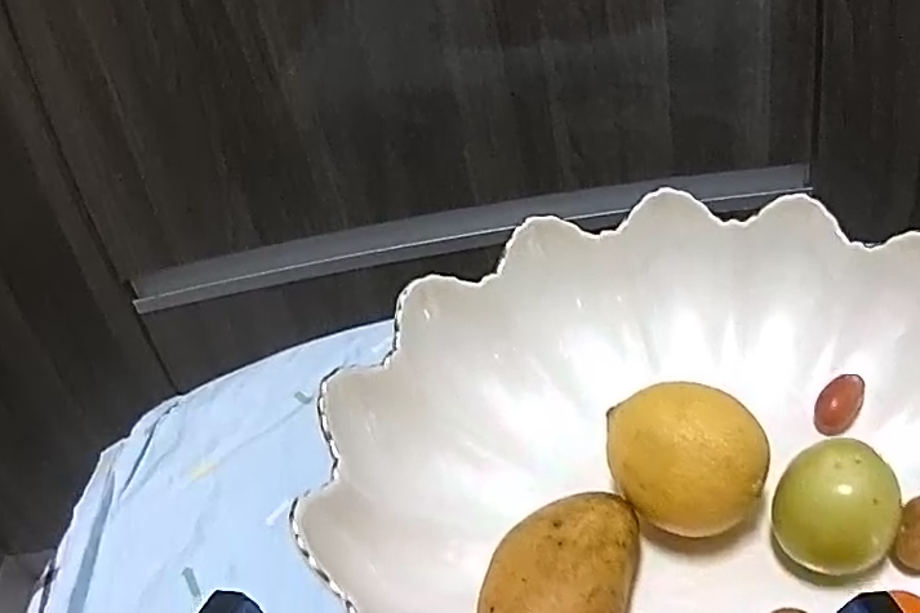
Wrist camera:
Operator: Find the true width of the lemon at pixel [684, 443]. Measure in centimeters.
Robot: around 5.7 centimeters
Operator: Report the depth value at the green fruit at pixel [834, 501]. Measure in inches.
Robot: around 10.1 inches
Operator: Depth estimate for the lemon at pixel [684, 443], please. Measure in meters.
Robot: around 0.268 meters
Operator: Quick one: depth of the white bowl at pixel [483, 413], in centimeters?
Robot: around 33.5 centimeters
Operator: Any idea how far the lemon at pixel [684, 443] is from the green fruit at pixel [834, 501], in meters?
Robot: around 0.056 meters
